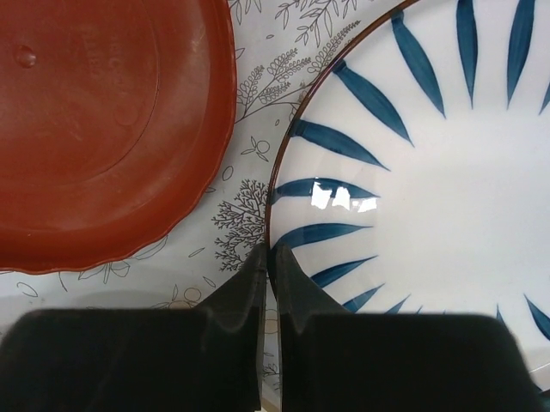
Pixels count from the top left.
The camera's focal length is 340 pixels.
| the white striped plate near (430, 172) / point (303, 255) distance | 3 inches |
| point (142, 338) / point (156, 166) distance | 5 inches |
| point (259, 190) / point (301, 16) distance | 3 inches |
| point (125, 276) / point (473, 307) distance | 7 inches |
| the white striped plate near (430, 172) camera range | 6 inches |
| point (156, 166) depth (from camera) | 6 inches |
| camera depth of point (259, 190) | 6 inches |
